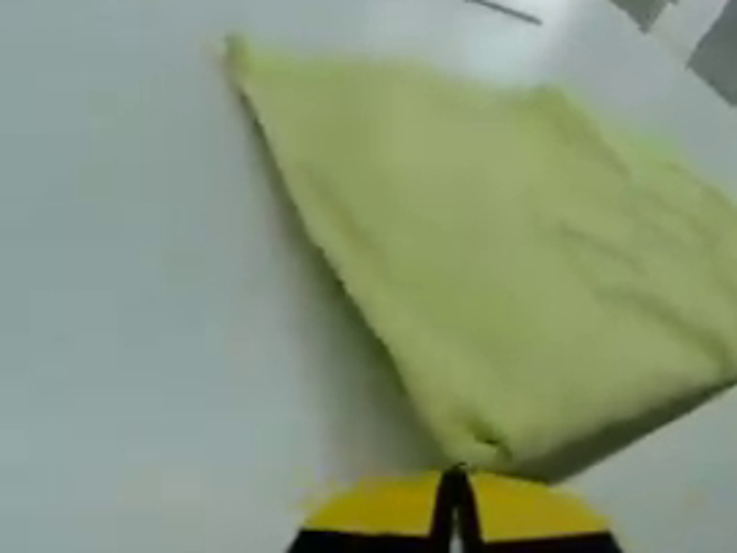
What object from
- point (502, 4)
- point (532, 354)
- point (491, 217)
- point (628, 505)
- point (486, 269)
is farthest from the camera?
point (502, 4)

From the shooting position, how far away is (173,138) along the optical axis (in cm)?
19.7

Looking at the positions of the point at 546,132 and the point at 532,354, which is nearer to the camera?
the point at 532,354

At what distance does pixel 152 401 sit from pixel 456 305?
0.098 m

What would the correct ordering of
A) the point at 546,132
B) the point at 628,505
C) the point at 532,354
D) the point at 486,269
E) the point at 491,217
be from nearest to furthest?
the point at 628,505 → the point at 532,354 → the point at 486,269 → the point at 491,217 → the point at 546,132

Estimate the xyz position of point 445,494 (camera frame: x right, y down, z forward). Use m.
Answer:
(0.015, 0.045, 0.112)

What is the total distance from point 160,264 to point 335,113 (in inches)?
4.54

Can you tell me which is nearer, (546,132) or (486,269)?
(486,269)

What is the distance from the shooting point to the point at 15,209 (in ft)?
0.483

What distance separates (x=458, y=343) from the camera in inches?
6.62

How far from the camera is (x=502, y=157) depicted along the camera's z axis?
0.891 ft

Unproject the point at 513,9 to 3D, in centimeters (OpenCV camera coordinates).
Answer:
(14.6, -27.7, 53.9)

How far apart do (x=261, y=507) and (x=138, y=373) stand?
44 millimetres

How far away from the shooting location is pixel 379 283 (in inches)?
6.84

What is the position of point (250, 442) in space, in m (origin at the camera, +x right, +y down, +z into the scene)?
(-0.029, 0.040, 0.132)

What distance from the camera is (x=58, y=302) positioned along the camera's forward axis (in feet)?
0.445

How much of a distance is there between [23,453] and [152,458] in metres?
0.031

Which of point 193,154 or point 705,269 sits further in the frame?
point 705,269

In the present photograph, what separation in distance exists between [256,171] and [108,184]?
0.180ft

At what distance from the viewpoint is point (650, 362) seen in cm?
20.0

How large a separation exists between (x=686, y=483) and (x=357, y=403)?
0.390ft

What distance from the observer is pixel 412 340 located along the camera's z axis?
16.1cm

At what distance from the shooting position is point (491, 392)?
15.6 centimetres
